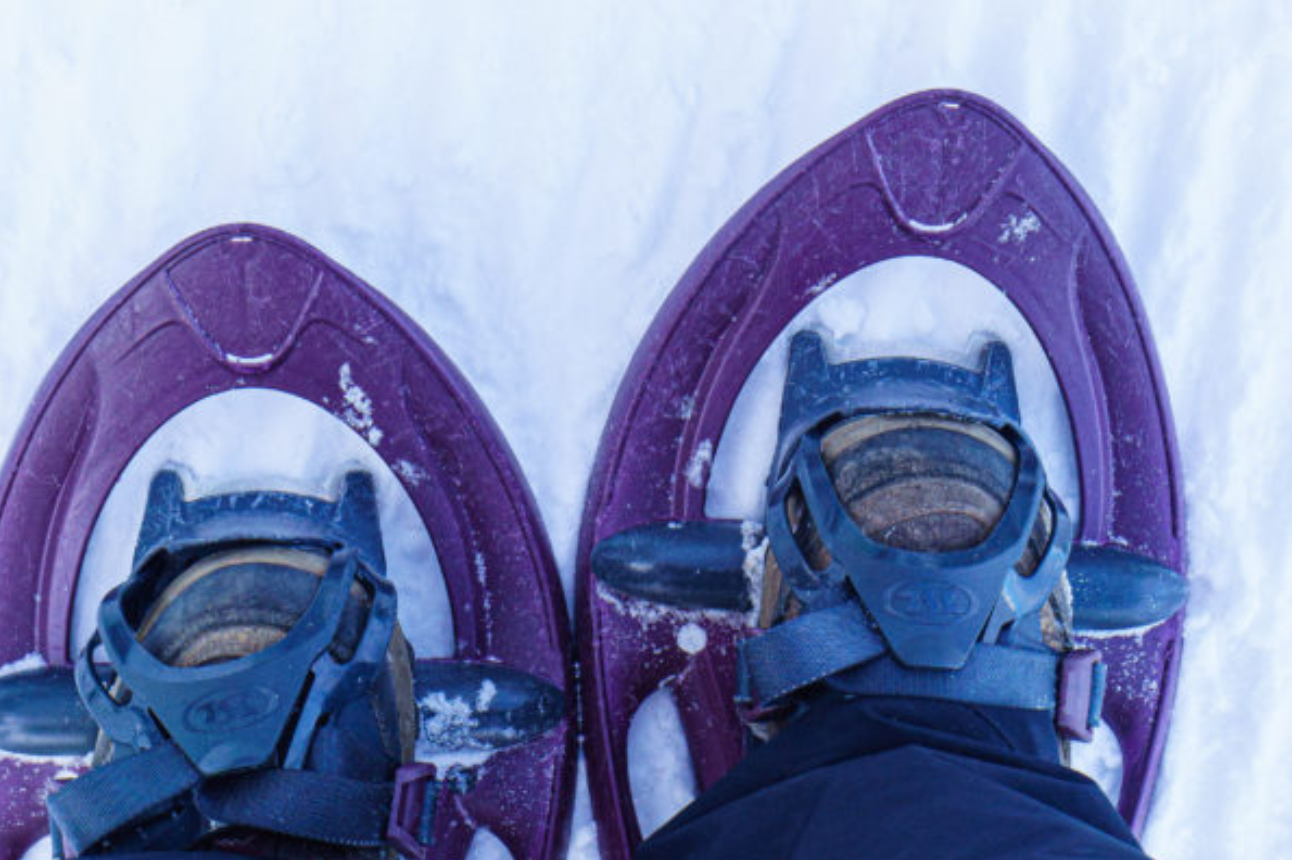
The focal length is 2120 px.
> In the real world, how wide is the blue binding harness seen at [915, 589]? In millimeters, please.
Close to 110 millimeters.
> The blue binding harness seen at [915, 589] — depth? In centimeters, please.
It's about 66.2 centimeters away.
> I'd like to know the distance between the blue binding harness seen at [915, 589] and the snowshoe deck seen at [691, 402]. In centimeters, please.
It's about 13.3 centimeters.
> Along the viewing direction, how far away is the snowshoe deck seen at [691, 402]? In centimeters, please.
Around 76.2 centimeters.
